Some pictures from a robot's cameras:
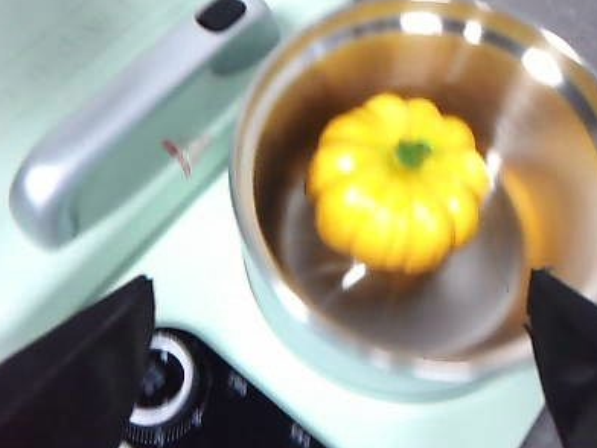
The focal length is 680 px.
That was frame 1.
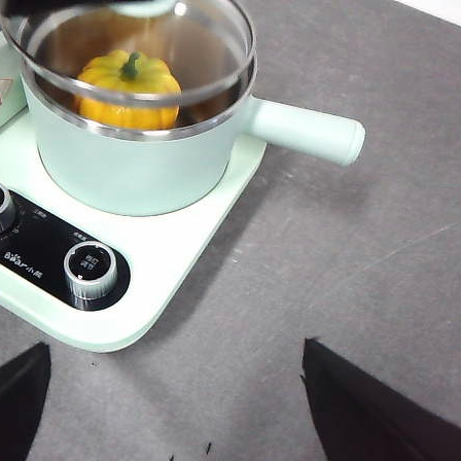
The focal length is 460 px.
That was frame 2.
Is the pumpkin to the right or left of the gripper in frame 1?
Right

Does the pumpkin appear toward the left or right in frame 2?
Left

